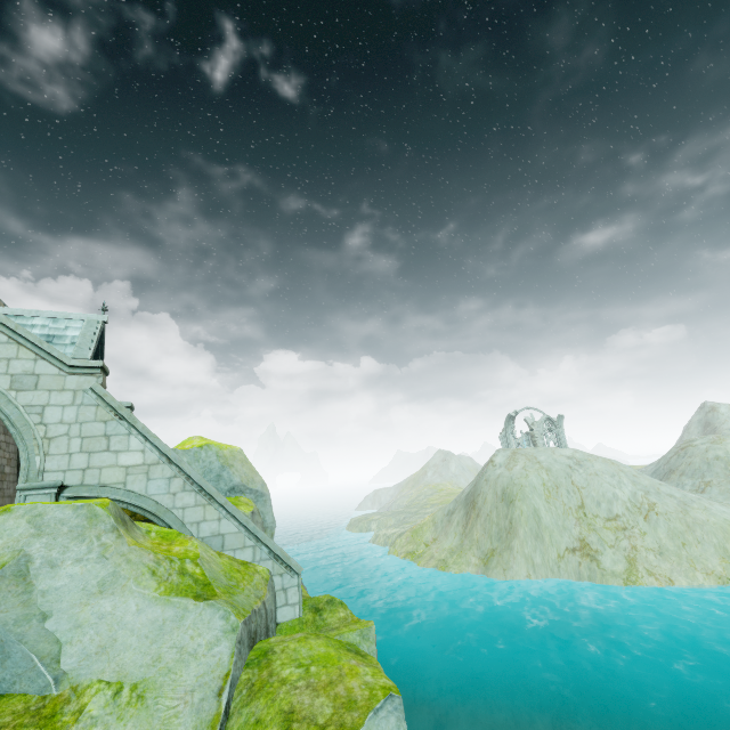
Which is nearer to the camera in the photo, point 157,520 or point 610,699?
point 157,520

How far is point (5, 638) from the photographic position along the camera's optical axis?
5375mm

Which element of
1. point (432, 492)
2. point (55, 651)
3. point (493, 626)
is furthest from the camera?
point (432, 492)

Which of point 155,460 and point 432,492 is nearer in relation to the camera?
point 155,460

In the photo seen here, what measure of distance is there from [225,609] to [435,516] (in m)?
32.7

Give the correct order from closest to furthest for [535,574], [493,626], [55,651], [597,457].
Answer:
[55,651], [493,626], [535,574], [597,457]

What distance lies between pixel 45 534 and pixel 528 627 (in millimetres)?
26119

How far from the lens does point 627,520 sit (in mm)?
24797

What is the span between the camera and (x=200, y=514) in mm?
9297

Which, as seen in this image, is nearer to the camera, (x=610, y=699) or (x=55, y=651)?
(x=55, y=651)

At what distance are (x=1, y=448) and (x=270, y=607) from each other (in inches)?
525

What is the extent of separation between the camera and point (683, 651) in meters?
18.1

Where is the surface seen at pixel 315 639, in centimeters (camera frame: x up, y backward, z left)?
(-554, -737, 100)

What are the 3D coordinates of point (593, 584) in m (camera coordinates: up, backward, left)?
(-13.79, -22.92, -14.36)

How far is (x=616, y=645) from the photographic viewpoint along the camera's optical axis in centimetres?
1966

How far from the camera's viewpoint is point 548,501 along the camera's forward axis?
27.0 meters

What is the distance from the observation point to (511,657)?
66.1ft

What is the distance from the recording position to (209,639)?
6176mm

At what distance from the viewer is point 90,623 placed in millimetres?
5895

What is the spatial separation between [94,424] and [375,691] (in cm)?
841

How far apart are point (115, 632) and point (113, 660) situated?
1.25ft

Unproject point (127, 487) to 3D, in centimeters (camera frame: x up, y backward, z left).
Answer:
(-298, -887, 578)

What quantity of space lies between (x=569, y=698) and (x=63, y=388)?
2522 centimetres
